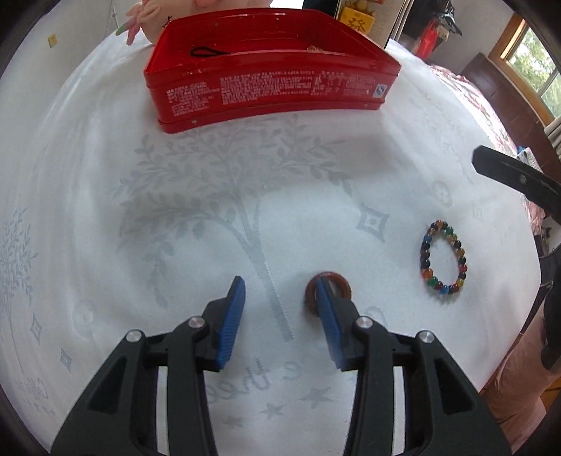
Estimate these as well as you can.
What distance is point (126, 104) from the camera at? Answer: Point (126, 104) sits 18.0 centimeters from the camera.
Let me know the depth of point (339, 153). Answer: Along the camera's viewing axis, point (339, 153) is 17.5 centimeters out.
From point (336, 201), how far is point (211, 348)? Answer: The actual distance between point (336, 201) and point (211, 348) is close to 13.0 centimeters.
Need to know the nearer one: point (332, 148) or point (215, 208). Answer: In the comparison between point (332, 148) and point (215, 208), the closer to the camera is point (215, 208).
Range to point (448, 219)? Answer: Seen from the camera, point (448, 219) lies at a depth of 16.6 centimeters.
Depth estimate for point (336, 201), please. Answer: The distance from the camera to point (336, 201) is 15.8 centimeters.
At what distance from the camera does point (211, 348) appear? Answer: From the lens, point (211, 348) is about 6.8 centimeters away.
